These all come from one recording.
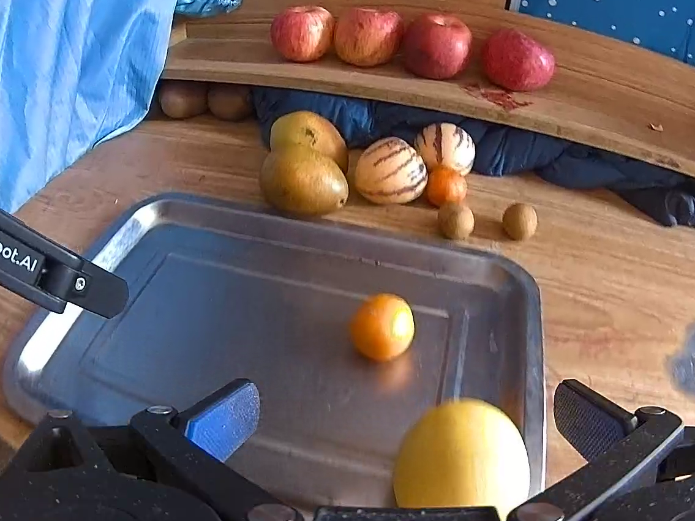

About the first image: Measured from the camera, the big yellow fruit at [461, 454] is 161 millimetres away.
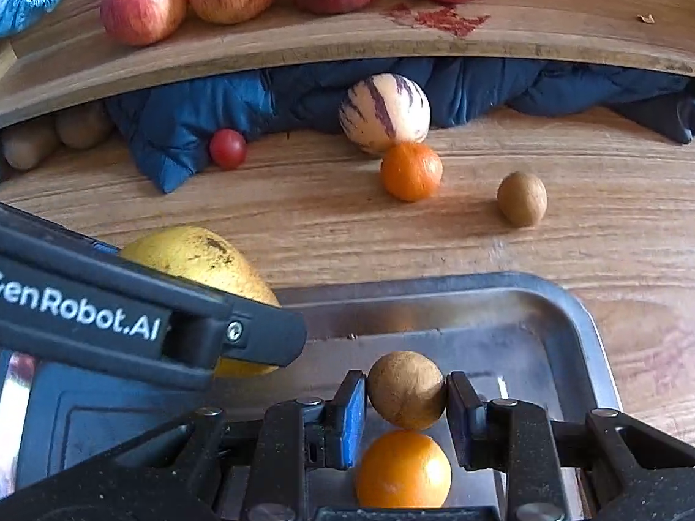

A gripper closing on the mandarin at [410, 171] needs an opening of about 33 millimetres.
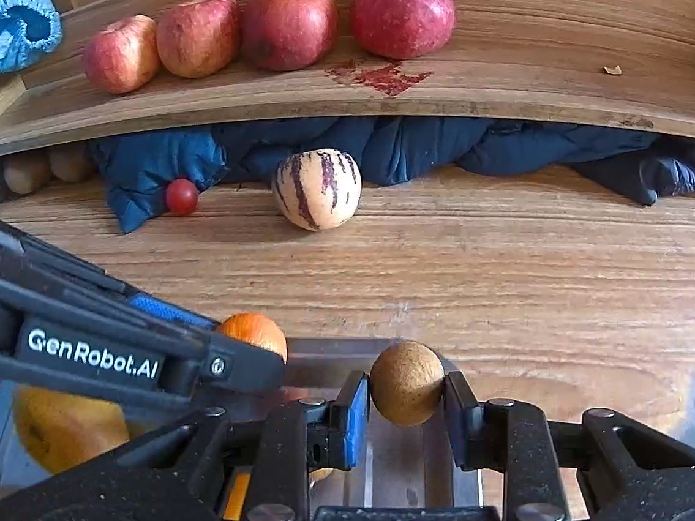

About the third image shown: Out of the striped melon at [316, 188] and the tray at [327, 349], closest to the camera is the tray.
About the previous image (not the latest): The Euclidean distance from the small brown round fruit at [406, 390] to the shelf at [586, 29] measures 256 millimetres.
